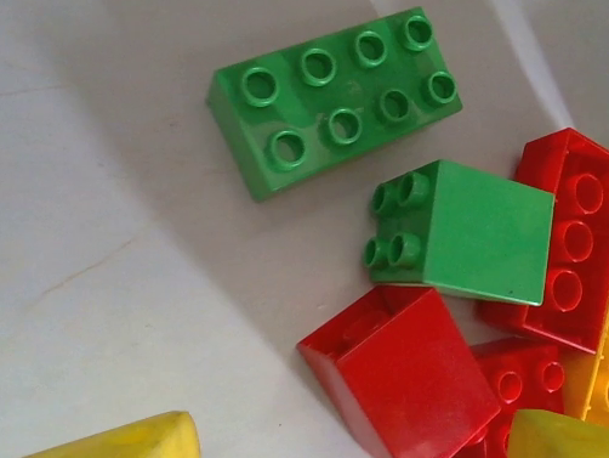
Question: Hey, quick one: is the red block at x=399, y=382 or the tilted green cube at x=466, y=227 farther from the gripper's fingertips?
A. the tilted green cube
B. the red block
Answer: A

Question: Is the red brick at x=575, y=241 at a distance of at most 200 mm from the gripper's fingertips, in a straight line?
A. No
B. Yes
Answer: B

